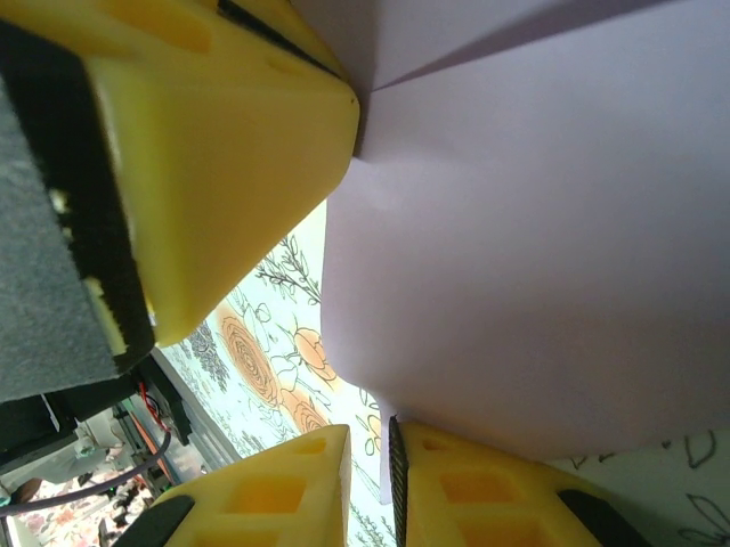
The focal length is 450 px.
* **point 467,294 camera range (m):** 0.067
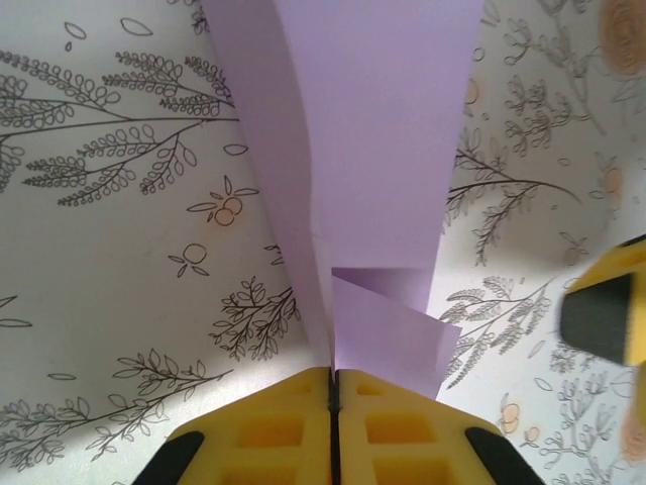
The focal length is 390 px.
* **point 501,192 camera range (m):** 0.151
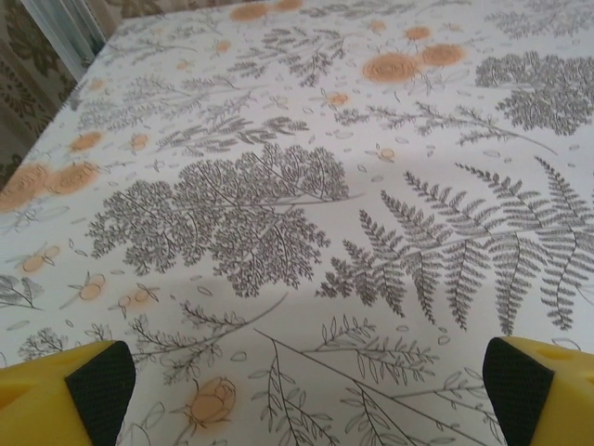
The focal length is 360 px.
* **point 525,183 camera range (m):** 0.192
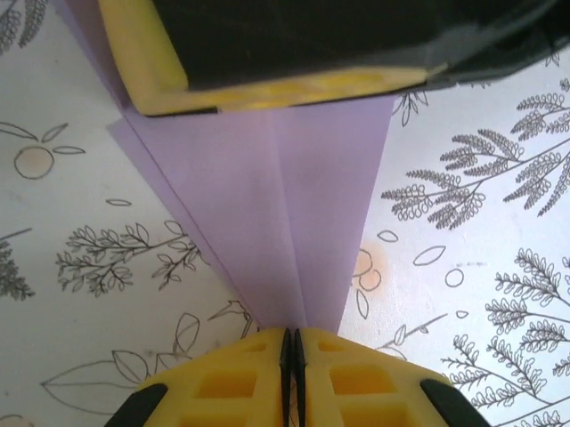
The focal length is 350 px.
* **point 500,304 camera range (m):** 0.110
